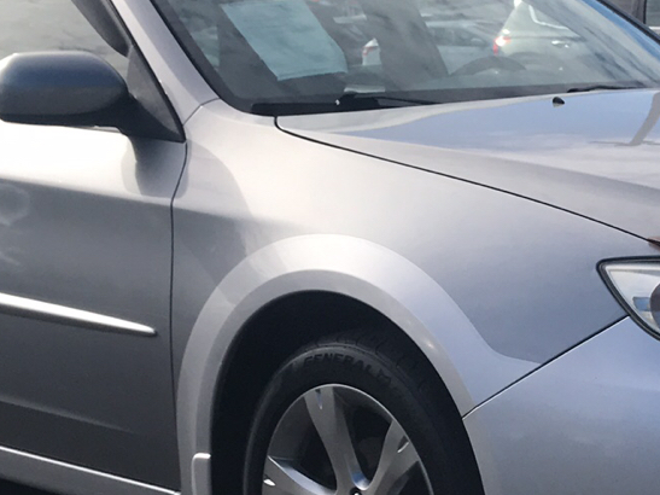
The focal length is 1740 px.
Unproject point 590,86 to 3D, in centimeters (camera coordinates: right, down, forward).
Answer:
(63, -39, 419)

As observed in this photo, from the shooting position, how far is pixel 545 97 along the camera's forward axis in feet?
13.1

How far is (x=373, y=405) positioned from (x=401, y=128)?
2.13 feet

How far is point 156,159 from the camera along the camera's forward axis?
12.4 feet

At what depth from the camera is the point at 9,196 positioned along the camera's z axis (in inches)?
161

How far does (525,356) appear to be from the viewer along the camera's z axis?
2955 mm

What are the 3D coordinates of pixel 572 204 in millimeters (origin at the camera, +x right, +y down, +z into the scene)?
(429, -76, 3050)

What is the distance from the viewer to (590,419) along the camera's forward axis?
9.38 ft

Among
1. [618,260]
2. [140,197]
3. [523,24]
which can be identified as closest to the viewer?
[618,260]

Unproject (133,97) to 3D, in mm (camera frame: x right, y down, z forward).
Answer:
(-426, -328, 3846)

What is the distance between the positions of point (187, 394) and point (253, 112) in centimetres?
61

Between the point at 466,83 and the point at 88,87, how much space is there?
0.88 m

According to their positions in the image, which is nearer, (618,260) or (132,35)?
(618,260)

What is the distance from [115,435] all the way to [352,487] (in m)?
0.74

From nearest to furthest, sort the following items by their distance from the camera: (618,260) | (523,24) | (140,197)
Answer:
(618,260) → (140,197) → (523,24)

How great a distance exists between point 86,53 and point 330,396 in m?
1.03

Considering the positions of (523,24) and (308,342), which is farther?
(523,24)

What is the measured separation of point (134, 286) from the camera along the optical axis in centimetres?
373

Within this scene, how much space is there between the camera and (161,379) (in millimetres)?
3684

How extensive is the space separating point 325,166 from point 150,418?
0.70 m

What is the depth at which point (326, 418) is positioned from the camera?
334 centimetres

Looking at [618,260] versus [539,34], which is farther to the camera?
[539,34]

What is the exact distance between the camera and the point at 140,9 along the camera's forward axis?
3.99 m
